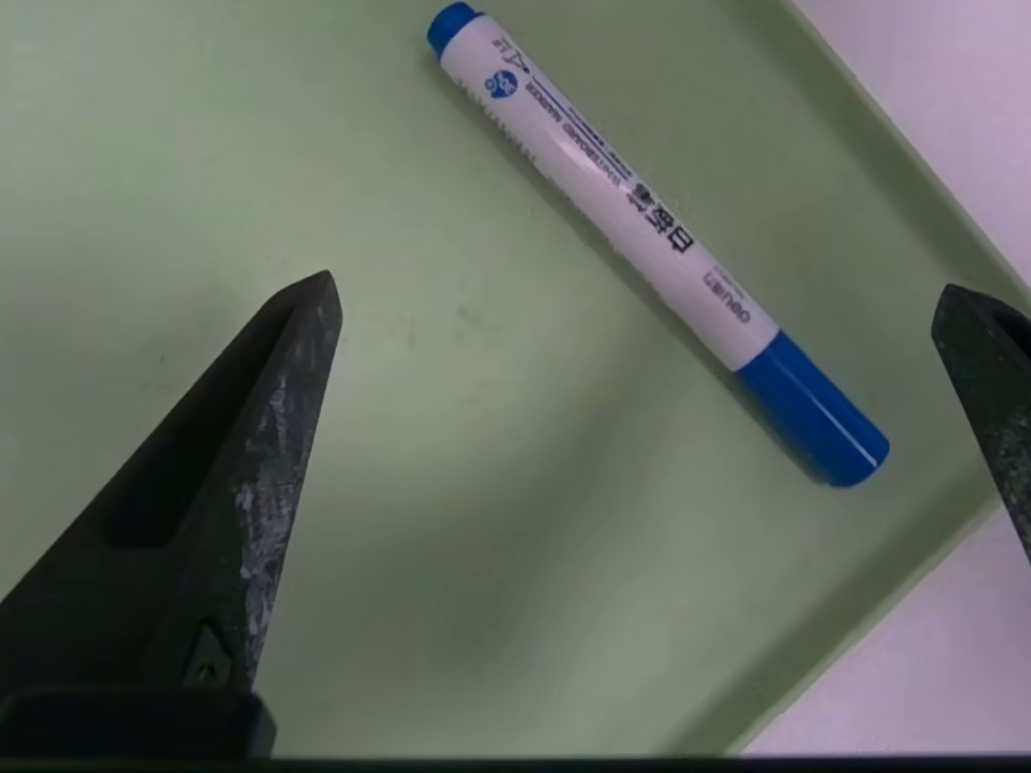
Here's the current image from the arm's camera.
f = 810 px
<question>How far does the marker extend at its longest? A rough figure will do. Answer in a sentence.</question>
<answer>I'd put the marker at 0.15 meters.</answer>
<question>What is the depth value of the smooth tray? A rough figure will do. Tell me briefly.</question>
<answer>Around 0.19 meters.</answer>
